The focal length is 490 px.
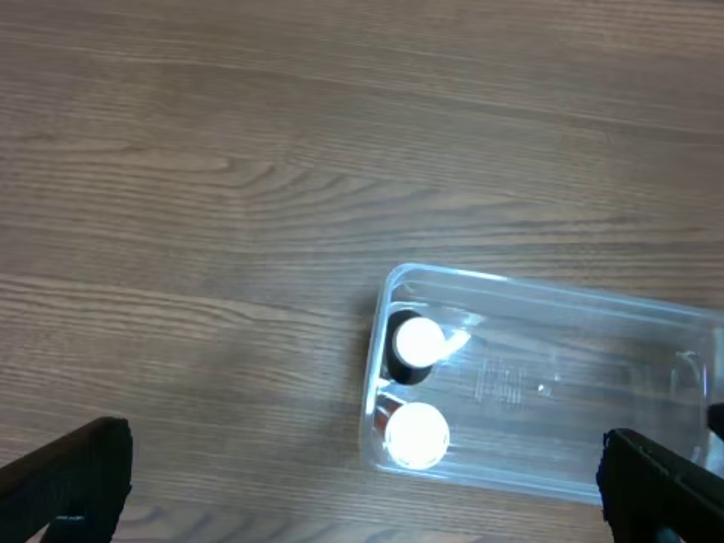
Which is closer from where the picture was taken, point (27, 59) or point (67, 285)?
point (67, 285)

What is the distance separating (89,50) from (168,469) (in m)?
0.367

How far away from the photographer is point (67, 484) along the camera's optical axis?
0.248ft

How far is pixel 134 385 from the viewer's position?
0.381 meters

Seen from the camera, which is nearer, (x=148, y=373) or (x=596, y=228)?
(x=148, y=373)

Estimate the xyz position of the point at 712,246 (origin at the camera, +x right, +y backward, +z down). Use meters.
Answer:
(0.330, -0.456, -0.023)

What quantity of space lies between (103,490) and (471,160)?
0.416 metres

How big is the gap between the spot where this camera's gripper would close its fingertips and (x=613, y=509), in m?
0.049

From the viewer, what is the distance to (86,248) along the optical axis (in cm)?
39.8

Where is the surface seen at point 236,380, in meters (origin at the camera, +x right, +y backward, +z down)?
(-0.100, -0.389, 0.087)

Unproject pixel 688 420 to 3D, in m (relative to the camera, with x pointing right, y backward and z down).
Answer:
(0.282, -0.419, 0.128)

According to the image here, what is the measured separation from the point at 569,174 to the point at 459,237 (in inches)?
4.98

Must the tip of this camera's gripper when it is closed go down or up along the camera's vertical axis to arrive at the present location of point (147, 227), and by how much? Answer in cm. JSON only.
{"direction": "up", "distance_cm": 7.1}

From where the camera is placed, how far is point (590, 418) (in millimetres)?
411

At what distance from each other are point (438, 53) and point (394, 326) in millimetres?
293

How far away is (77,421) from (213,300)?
135 mm

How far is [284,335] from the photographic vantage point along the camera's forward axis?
1.311 feet

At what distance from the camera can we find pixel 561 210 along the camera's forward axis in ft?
1.470

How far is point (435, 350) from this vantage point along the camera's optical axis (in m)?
0.292

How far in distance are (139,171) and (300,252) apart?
0.154m

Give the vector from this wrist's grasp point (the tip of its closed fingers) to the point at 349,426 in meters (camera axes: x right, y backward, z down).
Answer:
(-0.009, -0.295, 0.089)

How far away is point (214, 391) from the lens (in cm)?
38.6

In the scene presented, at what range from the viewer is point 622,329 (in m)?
0.429

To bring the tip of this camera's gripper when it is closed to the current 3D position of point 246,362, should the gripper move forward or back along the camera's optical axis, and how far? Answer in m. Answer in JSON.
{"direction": "forward", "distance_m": 0.297}

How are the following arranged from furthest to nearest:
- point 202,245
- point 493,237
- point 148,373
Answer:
point 493,237
point 202,245
point 148,373

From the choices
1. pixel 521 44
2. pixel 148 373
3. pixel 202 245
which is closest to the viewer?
pixel 148 373

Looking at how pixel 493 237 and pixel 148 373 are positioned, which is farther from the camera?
pixel 493 237
